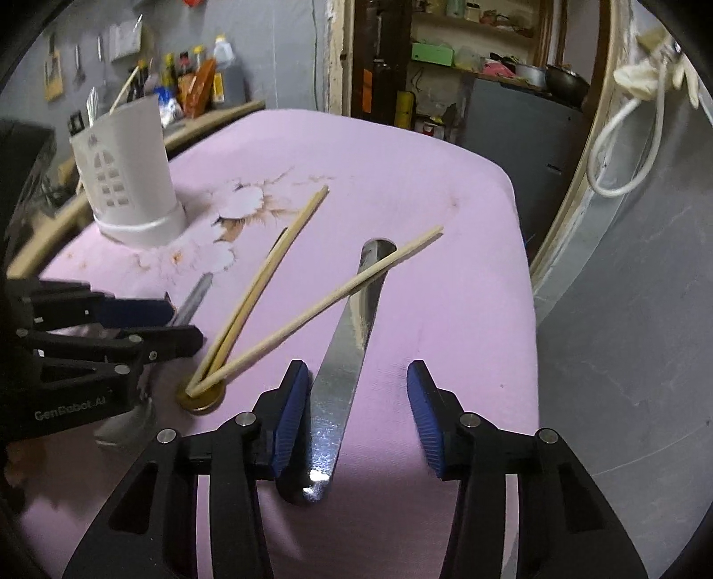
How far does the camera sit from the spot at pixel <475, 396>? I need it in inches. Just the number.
4.7
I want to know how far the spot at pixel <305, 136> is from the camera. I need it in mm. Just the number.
335
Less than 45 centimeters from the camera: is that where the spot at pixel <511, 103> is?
no
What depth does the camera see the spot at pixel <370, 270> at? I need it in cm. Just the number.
16.7
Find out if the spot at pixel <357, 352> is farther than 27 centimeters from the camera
no
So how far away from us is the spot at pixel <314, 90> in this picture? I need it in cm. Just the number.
59.0
